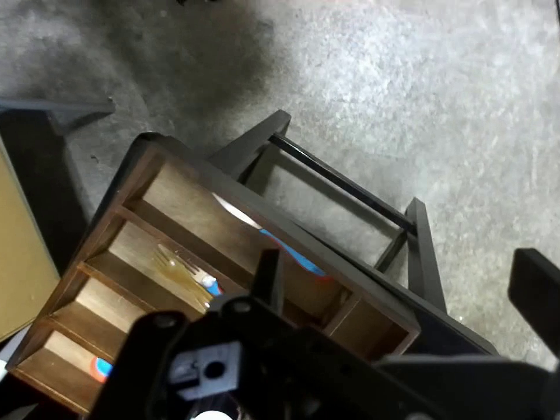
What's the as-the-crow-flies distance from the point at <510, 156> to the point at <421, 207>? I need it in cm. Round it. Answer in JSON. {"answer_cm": 27}
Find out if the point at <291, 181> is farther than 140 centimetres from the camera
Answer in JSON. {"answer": false}
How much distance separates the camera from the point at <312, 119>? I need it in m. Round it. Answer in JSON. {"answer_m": 1.07}
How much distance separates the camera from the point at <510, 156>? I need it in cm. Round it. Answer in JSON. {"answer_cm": 101}
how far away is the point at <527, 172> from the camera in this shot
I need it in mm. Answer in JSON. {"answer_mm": 1012}
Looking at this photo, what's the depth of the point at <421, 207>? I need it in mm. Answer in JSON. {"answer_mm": 990}
